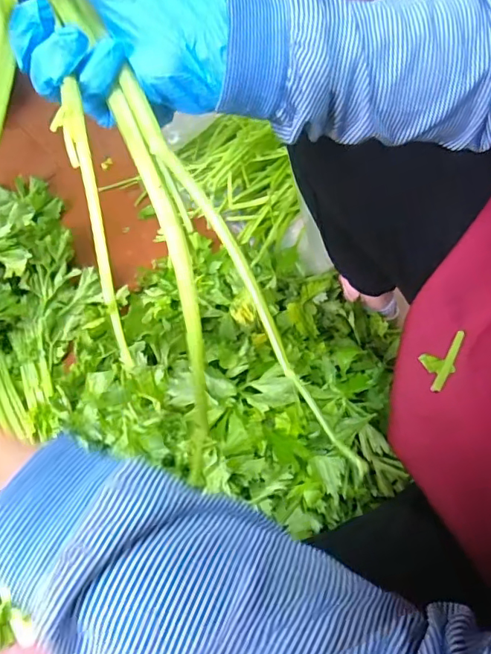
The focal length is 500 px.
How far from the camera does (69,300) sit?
74.8cm

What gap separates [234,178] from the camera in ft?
2.397

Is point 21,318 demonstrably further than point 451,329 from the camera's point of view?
Yes

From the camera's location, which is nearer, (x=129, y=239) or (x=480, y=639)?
(x=480, y=639)

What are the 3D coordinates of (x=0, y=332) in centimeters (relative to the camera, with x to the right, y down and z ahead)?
(-34.5, 0.9, 72.6)

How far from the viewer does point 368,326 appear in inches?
24.79

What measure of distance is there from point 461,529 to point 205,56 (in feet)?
1.028

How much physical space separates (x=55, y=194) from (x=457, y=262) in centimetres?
69.6

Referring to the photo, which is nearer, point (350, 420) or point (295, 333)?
point (350, 420)

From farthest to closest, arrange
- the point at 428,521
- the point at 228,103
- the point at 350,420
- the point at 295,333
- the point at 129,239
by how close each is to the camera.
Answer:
the point at 129,239, the point at 295,333, the point at 350,420, the point at 428,521, the point at 228,103

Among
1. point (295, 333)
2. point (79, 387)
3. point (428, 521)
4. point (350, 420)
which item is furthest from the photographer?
point (79, 387)

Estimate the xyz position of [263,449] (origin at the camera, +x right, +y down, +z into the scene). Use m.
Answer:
(0.019, 0.122, 0.498)

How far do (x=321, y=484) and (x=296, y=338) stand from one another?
0.174 meters

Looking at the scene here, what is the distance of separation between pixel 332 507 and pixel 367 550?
216 millimetres

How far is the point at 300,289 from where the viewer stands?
65.3cm

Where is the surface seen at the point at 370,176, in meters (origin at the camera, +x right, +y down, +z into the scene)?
(0.100, -0.119, 0.399)

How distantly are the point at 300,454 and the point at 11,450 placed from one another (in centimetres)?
33.9

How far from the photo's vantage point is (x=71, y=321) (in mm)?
743

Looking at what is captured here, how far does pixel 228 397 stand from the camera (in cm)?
53.2

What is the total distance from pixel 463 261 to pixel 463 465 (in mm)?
150

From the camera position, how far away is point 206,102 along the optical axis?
0.292 m

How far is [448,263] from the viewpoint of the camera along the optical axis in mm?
379

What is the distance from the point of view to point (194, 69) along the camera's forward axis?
0.275 meters
